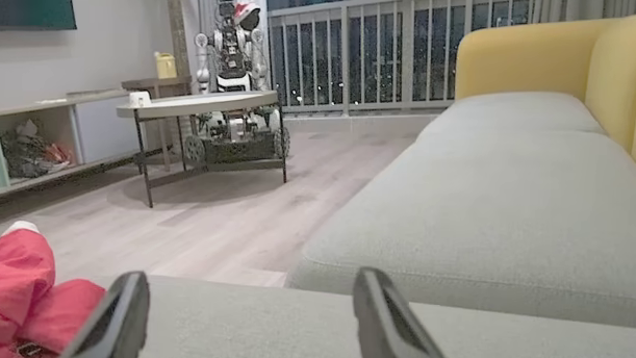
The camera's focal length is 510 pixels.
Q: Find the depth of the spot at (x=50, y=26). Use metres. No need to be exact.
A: 2.47 metres
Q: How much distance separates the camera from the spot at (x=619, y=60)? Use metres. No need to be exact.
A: 1.64 metres
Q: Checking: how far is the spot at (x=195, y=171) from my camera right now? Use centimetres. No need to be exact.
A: 266 centimetres
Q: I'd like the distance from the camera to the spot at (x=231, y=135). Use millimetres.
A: 2999 millimetres
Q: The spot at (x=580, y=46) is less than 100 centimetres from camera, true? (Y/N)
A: N
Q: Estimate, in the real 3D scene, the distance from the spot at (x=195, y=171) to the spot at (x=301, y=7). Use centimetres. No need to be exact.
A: 172 centimetres
